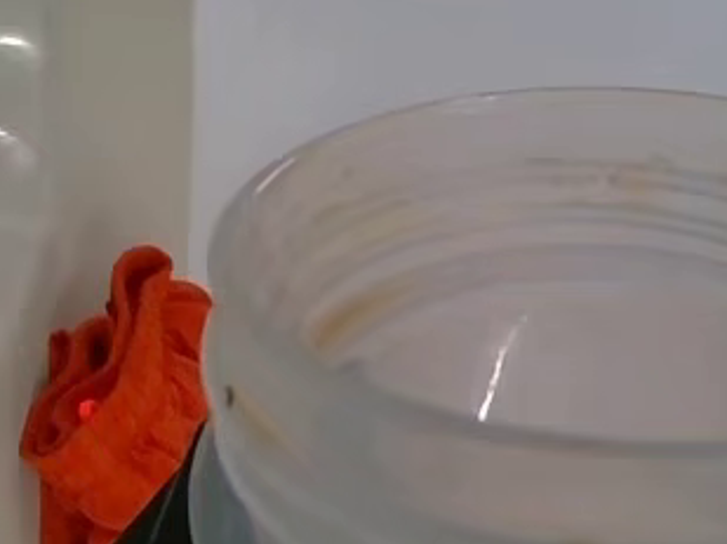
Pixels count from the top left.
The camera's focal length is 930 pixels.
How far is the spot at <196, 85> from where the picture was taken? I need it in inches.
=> 31.3 in or so.
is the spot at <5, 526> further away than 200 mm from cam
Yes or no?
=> yes
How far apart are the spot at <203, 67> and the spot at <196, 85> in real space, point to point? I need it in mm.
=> About 19 mm apart.
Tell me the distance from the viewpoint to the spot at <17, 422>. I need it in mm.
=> 415 mm from the camera.
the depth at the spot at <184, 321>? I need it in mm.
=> Approximately 523 mm.
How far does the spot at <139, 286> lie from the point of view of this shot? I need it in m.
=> About 0.495 m.
